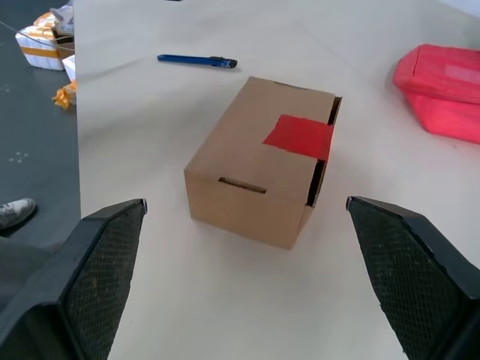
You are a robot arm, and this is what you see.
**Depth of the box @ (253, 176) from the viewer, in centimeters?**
21.6 cm

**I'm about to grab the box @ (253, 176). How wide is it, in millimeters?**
94 mm

